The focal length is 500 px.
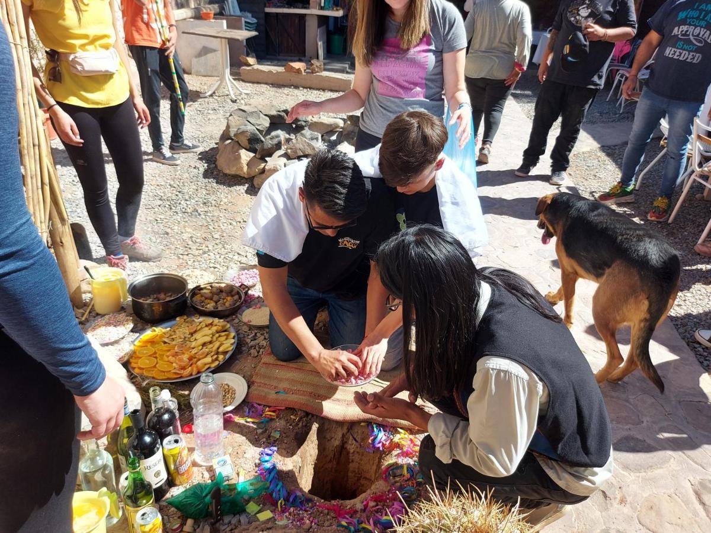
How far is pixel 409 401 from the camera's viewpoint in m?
2.37

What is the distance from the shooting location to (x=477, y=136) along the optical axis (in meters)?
7.81

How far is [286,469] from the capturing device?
2479mm

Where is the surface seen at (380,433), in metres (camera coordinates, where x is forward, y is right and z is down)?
(2.73, 0.13, 0.91)

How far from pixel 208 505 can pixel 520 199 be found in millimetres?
5156

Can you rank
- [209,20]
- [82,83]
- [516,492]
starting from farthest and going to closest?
[209,20]
[82,83]
[516,492]

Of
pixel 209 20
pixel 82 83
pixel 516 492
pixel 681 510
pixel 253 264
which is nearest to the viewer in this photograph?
pixel 516 492

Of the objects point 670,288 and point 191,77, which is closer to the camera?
point 670,288

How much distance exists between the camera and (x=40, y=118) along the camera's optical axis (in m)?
2.74

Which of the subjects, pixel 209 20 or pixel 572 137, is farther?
pixel 209 20

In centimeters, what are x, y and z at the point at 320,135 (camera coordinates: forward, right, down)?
(734, -51, -193)

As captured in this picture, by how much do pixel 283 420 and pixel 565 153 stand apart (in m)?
5.28

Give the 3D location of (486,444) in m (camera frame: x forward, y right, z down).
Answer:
(1.77, 0.47, 0.63)

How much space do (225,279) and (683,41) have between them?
5.06 m

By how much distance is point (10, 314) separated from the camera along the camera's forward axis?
1073 mm

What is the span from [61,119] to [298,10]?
9910 mm

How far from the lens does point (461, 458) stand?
1.92 m

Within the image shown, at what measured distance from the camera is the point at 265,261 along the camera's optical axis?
2.53m

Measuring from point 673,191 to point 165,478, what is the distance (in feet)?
20.6

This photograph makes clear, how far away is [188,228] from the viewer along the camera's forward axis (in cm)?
514

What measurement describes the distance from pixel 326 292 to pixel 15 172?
2125 mm

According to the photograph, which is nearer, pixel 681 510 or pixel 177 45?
pixel 681 510

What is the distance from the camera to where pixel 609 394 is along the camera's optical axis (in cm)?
328
